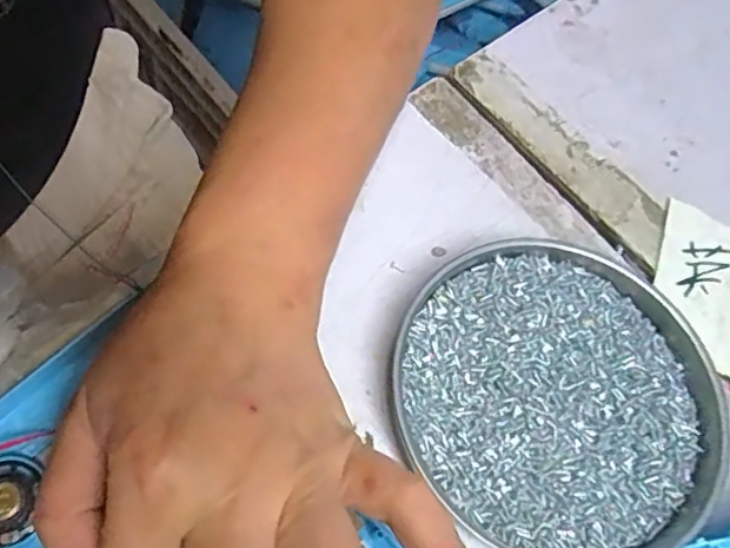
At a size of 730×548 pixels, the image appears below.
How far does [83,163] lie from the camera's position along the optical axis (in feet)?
1.237

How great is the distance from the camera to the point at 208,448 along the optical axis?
18.3 centimetres

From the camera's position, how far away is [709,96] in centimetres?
41.1

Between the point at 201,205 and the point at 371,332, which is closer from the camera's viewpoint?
the point at 201,205

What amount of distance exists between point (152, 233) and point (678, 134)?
303 mm

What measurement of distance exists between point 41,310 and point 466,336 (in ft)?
0.618

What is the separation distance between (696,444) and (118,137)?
341 millimetres

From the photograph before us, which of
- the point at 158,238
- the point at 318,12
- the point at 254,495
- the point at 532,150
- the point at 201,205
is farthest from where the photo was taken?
the point at 158,238

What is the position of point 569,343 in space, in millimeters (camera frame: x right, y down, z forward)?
(89, 31, 322)

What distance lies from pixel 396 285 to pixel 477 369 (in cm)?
5.3

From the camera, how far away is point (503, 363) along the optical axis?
1.034ft

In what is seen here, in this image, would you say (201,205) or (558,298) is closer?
(201,205)

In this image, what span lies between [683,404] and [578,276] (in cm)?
6.9

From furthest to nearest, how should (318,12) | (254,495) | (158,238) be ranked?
(158,238) > (318,12) > (254,495)

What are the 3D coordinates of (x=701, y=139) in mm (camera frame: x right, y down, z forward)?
(176, -72, 394)

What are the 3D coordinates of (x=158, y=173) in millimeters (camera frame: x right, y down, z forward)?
(-138, -66, 429)

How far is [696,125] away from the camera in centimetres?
39.6

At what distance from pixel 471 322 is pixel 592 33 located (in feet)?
0.659

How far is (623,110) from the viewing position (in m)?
0.390

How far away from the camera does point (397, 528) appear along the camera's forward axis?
194 millimetres

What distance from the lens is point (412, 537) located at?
192 millimetres

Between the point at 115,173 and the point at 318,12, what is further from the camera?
the point at 115,173

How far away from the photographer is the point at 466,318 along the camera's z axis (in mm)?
317
